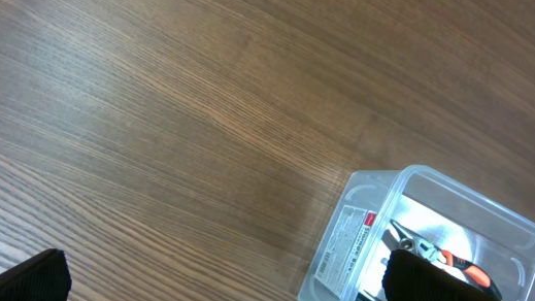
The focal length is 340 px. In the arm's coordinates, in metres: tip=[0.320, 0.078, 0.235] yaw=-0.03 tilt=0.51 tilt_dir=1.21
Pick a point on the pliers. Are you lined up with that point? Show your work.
Pliers: pixel (412, 242)
Spot straight below the gripper: (184, 185)
Offset right in the picture ≈ 0.263 m
Offset up in the picture ≈ -0.068 m
Picture right, in the arm's axes = (cos(yaw), sin(yaw)) = (cos(-0.03), sin(-0.03)) = (1.000, -0.030)
Picture up, in the arm's axes = (-sin(yaw), cos(yaw)) = (0.030, 1.000)
Move = offset right × picture right + offset up × picture up = 0.263 × (1.000, -0.030) + (-0.068) × (0.030, 1.000) = (0.261, -0.076) m
New position = tip + move = (0.320, 0.078) + (0.261, -0.076) = (0.581, 0.002) m
Distance to move = √(0.261² + (-0.076)²) = 0.272 m
Lined up (within 0.02 m)? 0.272 ≥ 0.02, so no
